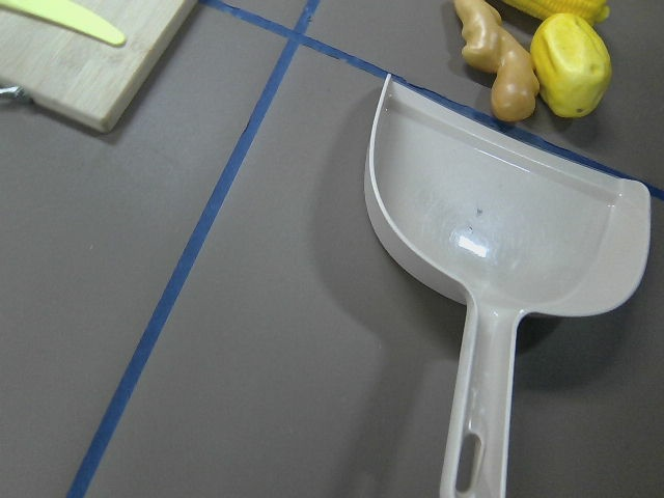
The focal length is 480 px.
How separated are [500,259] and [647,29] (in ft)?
1.040

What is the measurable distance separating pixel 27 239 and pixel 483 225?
1.090 ft

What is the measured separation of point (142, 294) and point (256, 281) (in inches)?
3.02

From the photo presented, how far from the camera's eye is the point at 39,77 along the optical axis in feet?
1.124

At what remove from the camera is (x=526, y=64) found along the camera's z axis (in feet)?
1.332

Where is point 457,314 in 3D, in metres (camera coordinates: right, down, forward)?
(0.093, 0.047, 0.361)

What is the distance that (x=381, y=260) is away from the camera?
36.3 centimetres

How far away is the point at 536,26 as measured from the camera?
460 millimetres

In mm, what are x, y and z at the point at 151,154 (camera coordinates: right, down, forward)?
(-133, -72, 356)

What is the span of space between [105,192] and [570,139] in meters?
0.386

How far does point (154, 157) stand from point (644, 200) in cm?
39.2

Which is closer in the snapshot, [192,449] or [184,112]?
[192,449]

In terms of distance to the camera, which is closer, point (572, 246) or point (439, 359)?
point (439, 359)

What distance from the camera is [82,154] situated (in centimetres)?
34.7

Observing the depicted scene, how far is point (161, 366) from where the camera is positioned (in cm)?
31.5

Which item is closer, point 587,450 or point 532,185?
point 587,450

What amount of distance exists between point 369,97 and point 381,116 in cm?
2.9

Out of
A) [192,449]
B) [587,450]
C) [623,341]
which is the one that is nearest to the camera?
[192,449]

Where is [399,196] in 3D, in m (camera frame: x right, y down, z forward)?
(0.053, -0.044, 0.381)

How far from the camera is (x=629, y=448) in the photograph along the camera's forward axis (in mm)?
353

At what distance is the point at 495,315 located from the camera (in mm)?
316

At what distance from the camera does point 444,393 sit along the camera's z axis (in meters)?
0.342

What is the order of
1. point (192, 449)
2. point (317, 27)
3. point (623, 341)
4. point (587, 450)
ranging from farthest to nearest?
point (317, 27), point (623, 341), point (587, 450), point (192, 449)
